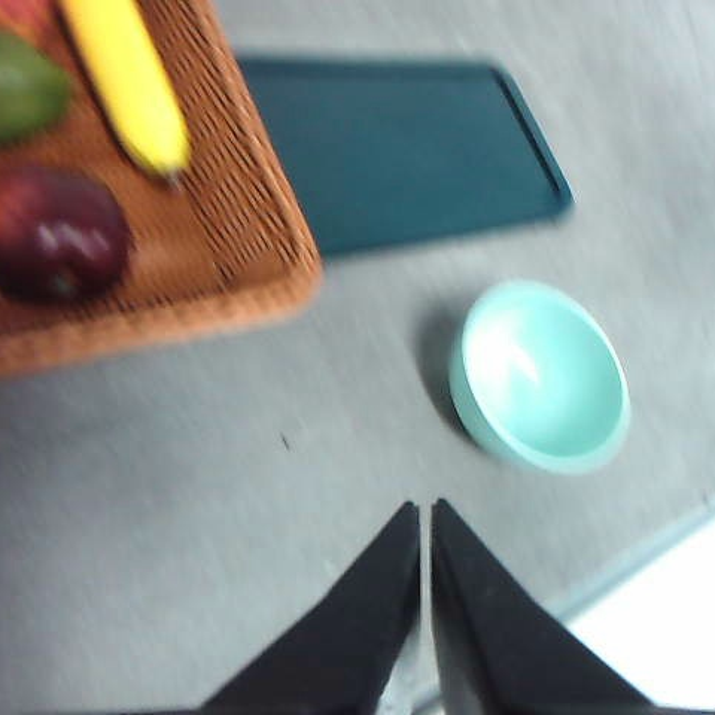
To be aimed dead at the plum, I should move in my camera view up.
The axial distance from the jaws to the plum is 19.5 centimeters.
For alignment with the plum, the direction of travel is left.
